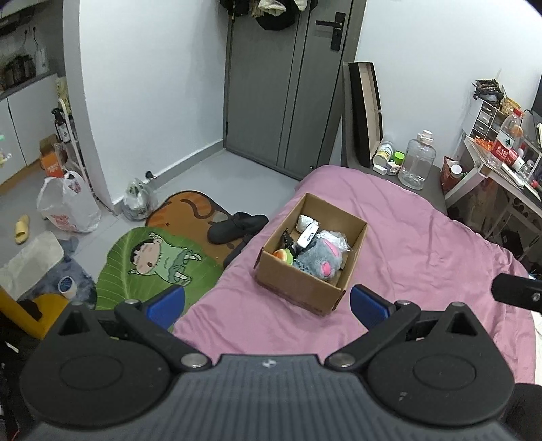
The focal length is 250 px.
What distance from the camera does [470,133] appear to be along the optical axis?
722 mm

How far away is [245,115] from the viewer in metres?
1.481

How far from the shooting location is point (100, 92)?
0.766 meters

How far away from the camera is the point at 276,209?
1340mm

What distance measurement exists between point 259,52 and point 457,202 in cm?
133.6

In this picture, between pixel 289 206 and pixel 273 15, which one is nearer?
pixel 289 206

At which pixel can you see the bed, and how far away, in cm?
[423,244], 57.8 cm

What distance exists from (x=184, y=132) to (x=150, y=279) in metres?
0.856

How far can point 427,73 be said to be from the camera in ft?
2.613

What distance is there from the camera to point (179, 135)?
1.317 m

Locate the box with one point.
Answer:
(298, 288)

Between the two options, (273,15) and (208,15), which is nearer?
(273,15)

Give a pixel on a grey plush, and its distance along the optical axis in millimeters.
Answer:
(318,259), 435 millimeters

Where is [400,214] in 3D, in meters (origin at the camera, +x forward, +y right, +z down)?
(0.648, 0.373, -0.035)

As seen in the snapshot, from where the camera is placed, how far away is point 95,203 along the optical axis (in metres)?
1.040

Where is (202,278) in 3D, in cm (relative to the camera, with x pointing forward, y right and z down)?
(96.2, -26.4, 20.5)

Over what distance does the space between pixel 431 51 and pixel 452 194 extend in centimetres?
63.8

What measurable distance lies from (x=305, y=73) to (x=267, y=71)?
0.771 ft

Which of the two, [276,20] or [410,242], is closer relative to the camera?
[410,242]

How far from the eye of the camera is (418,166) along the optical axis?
2.534ft
